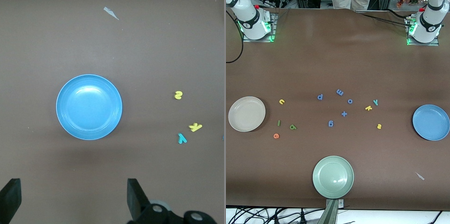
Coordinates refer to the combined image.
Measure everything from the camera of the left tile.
1. For the blue plate at pixel [89, 107], give the up-or-down offset from the gripper's boresight in the wrist image.
(1) 47 millimeters down
(2) 47 millimeters up
2
2. Determine the axial distance between the fingertips and the blue plate at pixel [89, 107].
(1) 402 millimeters
(2) 232 millimeters
1
3. How far left/right must the TCP travel to sit in line with the blue plate at pixel [89, 107]?
(1) 20 millimeters right
(2) 20 millimeters left
1
